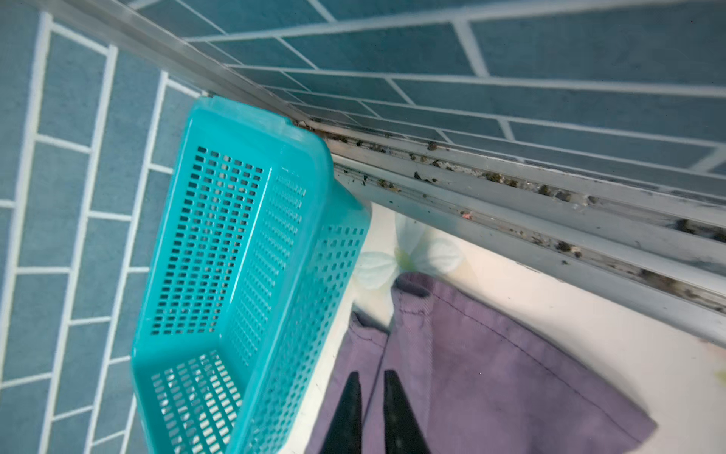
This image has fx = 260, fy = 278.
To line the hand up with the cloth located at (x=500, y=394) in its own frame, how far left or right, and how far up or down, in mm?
Right: 95mm / down: 89mm

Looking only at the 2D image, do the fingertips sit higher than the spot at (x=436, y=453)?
Yes

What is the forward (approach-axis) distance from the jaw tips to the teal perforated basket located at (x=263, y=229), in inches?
10.5in

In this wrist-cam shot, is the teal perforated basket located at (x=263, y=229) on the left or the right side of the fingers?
Left

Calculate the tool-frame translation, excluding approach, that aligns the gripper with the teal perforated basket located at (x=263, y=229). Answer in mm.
Left: 150mm / down: 71mm

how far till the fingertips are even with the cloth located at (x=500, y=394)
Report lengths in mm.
53mm

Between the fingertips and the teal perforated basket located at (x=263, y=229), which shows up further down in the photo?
The fingertips

